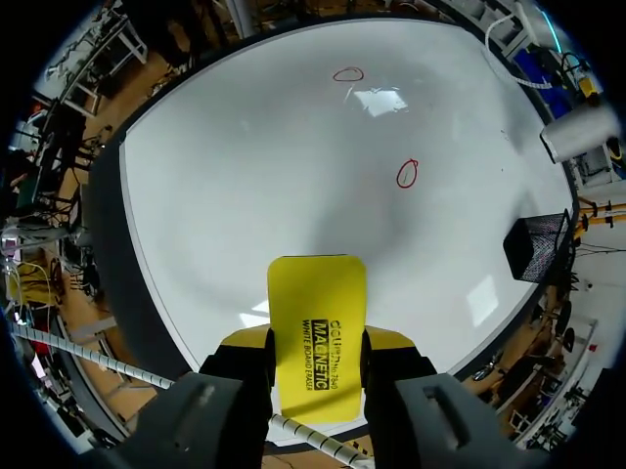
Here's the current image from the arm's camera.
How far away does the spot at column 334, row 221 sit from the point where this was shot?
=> About 202 mm.
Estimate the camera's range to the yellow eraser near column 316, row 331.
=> About 89 mm.
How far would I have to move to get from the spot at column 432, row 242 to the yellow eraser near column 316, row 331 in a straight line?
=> About 173 mm.
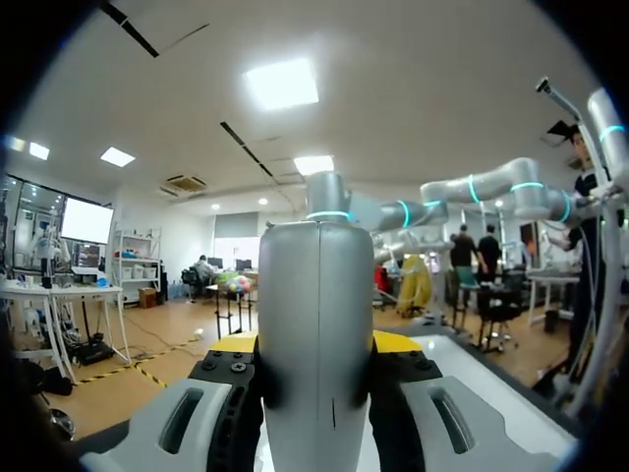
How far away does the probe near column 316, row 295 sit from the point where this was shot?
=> About 73 mm.
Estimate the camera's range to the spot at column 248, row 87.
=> About 1498 mm.
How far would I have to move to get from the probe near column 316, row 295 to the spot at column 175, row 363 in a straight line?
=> About 2257 mm.
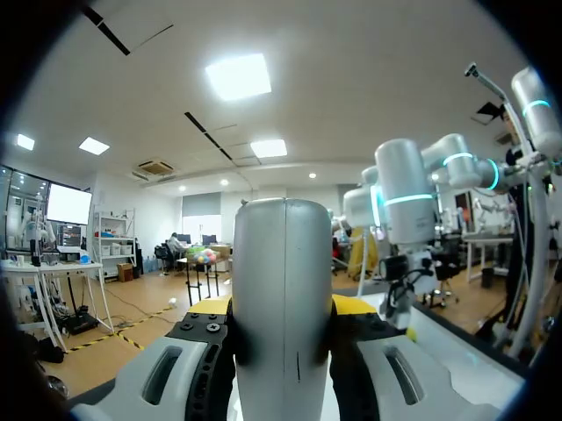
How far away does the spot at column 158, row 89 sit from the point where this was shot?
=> About 1340 mm.
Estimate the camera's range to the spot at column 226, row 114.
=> About 2161 mm.
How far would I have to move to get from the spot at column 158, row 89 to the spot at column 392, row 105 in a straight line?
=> About 2980 mm.
